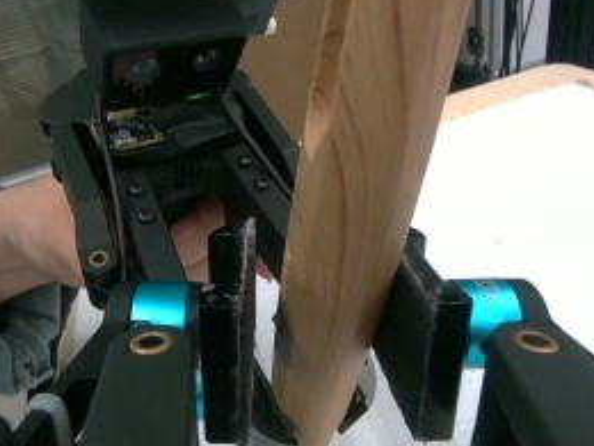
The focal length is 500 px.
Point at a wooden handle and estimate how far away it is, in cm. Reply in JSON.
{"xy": [396, 10], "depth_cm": 6.4}
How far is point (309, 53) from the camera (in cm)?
171.8
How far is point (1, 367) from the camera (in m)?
0.262
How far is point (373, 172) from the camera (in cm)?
7.4
